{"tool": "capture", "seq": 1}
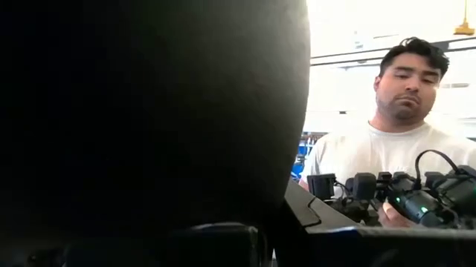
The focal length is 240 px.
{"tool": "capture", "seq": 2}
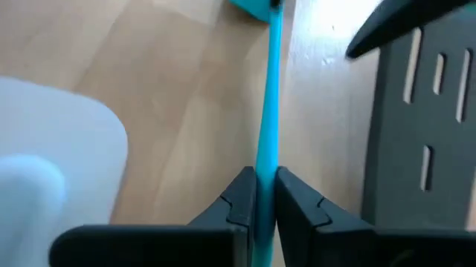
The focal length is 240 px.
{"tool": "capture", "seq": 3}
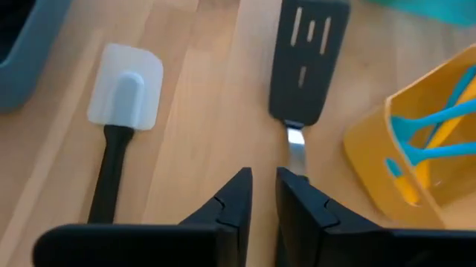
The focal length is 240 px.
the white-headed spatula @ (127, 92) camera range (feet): 0.8
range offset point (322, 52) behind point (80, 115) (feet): 0.2
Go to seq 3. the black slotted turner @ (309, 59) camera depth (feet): 0.9
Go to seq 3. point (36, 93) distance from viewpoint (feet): 0.7
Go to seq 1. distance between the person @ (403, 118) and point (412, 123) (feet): 0.1
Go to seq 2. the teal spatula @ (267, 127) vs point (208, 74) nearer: teal spatula @ (267, 127)
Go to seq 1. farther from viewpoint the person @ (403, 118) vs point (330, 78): point (330, 78)
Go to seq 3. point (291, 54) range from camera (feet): 0.9
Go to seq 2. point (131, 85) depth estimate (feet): 0.3
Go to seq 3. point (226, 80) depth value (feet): 0.9
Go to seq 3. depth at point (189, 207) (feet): 0.7
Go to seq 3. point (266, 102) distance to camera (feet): 0.9
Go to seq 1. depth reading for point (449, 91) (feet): 8.3
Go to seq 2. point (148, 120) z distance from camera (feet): 0.3
